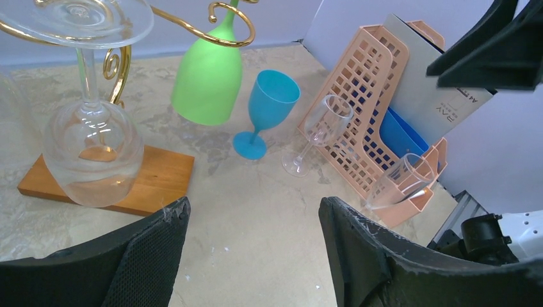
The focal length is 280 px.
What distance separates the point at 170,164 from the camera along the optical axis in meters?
0.47

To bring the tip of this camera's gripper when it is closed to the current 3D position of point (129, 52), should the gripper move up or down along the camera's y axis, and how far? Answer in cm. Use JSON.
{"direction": "up", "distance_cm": 13.8}

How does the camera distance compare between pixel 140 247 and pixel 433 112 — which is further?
pixel 433 112

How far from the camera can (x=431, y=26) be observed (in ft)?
2.33

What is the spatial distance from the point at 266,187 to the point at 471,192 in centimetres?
62.0

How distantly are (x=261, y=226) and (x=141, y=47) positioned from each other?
49.8 cm

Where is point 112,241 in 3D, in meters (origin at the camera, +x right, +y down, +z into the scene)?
(-0.052, 0.027, 0.088)

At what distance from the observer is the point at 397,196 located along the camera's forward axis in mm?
449

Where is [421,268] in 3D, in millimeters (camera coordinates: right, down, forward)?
(33, 25, 61)

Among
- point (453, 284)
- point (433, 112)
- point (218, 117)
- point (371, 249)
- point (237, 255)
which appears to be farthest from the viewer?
point (433, 112)

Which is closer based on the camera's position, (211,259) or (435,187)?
(211,259)

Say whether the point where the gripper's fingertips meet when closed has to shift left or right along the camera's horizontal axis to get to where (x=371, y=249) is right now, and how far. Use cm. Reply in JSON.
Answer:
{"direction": "right", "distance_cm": 3.7}

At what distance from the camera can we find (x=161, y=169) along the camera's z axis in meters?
0.45

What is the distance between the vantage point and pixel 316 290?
45.2cm

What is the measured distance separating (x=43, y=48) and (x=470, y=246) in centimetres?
88.4

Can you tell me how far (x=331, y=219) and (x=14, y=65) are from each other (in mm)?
645

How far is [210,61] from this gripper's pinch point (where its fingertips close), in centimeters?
21.5

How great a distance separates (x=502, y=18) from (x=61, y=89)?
0.67m

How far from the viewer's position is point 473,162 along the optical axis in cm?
74.3

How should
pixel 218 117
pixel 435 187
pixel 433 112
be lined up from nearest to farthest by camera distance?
pixel 218 117 → pixel 433 112 → pixel 435 187

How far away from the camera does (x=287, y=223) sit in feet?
1.67

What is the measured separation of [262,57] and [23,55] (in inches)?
21.31

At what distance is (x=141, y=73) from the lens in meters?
0.60

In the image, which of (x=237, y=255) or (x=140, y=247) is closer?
(x=140, y=247)

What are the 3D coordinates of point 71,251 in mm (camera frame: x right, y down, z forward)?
(-61, 28, 81)

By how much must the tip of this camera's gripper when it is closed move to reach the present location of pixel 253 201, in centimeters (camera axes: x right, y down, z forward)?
(-3.3, 5.9, 36.0)

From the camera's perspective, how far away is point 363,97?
530 mm
